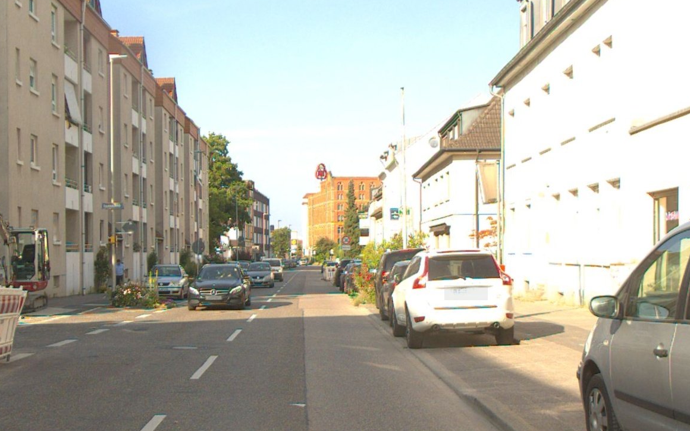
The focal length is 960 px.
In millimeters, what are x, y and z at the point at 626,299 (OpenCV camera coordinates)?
(1858, 537, 6495)

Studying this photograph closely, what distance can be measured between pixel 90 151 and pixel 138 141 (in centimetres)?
1384

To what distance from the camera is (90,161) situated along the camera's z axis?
46.6 meters

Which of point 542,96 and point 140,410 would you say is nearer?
point 140,410

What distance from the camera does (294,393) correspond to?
11027 mm

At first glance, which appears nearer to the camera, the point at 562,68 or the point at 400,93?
the point at 562,68

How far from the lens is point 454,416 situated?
9.55 metres

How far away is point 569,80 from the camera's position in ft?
92.1

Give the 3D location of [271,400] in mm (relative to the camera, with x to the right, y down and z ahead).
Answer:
(-800, 1924, 10391)

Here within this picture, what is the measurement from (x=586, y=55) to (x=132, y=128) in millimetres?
36802

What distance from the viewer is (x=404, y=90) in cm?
3366

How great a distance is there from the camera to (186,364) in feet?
45.9

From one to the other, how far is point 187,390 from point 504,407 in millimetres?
3766

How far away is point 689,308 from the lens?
5568 mm

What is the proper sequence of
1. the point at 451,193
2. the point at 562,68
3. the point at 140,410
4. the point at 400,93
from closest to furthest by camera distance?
the point at 140,410 → the point at 562,68 → the point at 400,93 → the point at 451,193

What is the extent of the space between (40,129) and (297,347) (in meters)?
24.0

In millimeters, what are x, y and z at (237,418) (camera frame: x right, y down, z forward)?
(-1036, 1860, 9127)

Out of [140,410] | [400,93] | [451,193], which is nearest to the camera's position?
[140,410]

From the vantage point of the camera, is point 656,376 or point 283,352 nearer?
point 656,376

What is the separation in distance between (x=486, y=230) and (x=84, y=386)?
3120 cm

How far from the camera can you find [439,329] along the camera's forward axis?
1679cm

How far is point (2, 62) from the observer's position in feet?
109

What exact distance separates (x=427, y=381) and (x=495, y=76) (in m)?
24.1
